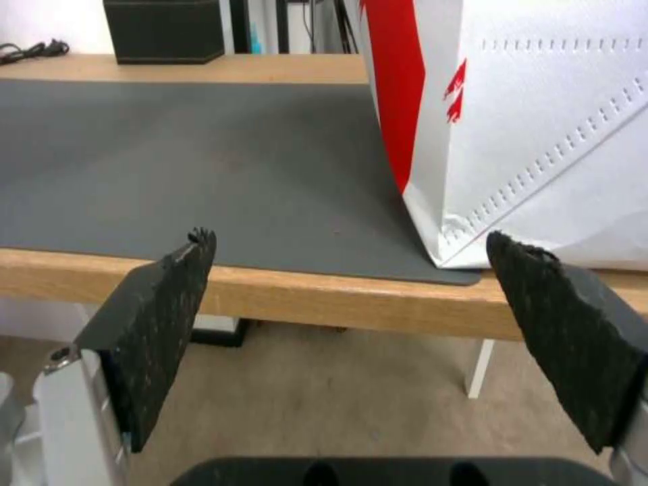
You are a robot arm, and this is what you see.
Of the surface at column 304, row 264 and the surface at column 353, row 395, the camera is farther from the surface at column 353, row 395.
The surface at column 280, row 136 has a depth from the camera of 0.404 m.
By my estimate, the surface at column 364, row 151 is 0.369 m from the camera.
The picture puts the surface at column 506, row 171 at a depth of 0.194 m.
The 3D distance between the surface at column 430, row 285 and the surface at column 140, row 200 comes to 0.261 m.
